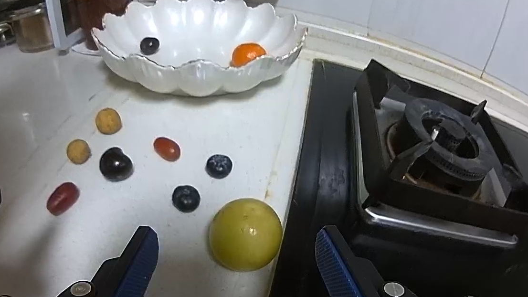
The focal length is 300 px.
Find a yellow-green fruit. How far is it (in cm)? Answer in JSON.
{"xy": [245, 233], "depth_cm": 16.8}
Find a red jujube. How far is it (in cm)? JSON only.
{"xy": [62, 198], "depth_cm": 20.5}
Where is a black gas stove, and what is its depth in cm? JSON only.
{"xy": [441, 165], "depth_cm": 22.0}
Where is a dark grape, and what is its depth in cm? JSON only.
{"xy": [150, 45], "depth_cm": 39.4}
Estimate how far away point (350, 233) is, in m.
0.21
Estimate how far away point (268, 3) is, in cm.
43.6
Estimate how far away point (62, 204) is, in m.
0.20
